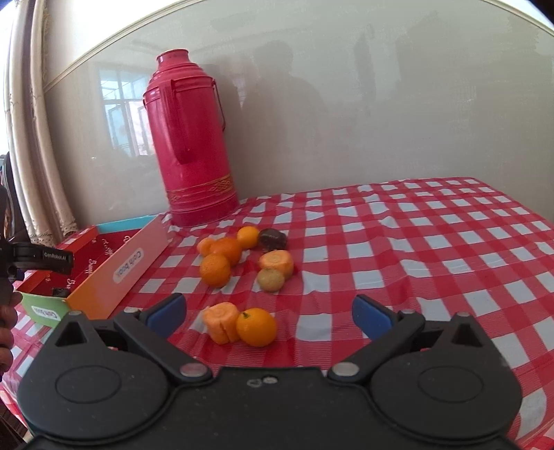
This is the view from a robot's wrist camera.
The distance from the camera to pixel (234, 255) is 31.0cm.
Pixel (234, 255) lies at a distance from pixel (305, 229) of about 12.9cm.
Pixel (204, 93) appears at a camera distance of 41.5cm.
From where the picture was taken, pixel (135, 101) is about 54.1cm away.
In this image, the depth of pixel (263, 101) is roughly 51.6cm.
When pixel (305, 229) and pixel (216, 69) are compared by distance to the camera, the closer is pixel (305, 229).
